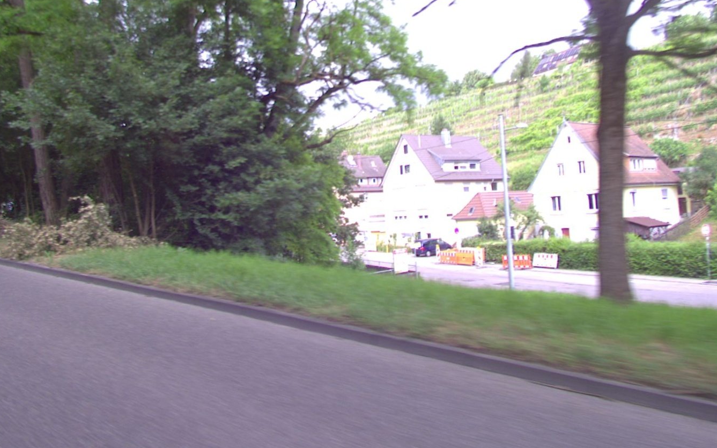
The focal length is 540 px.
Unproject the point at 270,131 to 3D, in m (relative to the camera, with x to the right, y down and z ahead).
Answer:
(-2.96, -3.00, 17.62)

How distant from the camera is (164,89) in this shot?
489 inches

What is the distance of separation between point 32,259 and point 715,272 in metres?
31.6

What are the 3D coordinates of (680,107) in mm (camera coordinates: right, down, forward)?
(40355, -14323, 67303)

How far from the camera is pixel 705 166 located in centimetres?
4367

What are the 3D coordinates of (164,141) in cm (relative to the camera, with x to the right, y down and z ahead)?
(-484, -199, 1309)

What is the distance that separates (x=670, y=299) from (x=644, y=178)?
21153 mm

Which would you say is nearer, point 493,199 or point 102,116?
point 102,116

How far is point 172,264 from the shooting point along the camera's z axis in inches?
353

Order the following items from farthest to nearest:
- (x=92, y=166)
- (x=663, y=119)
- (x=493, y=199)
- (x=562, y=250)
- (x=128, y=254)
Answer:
(x=663, y=119) > (x=493, y=199) > (x=562, y=250) > (x=92, y=166) > (x=128, y=254)

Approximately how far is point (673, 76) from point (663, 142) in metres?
30.1

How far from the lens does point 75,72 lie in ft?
45.5

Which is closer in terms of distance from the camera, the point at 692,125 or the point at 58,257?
the point at 58,257

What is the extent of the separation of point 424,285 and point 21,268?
85.3ft

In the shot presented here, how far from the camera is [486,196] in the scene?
180ft

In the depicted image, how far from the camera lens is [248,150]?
47.3 feet

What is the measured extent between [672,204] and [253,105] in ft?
142

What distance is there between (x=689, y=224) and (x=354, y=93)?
3959cm

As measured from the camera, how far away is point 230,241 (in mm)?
15055

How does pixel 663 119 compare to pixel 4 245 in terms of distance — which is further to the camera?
pixel 663 119

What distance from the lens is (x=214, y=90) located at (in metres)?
13.9

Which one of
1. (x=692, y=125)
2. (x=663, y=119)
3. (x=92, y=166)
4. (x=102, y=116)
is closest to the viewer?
(x=102, y=116)

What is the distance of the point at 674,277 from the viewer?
31095 millimetres
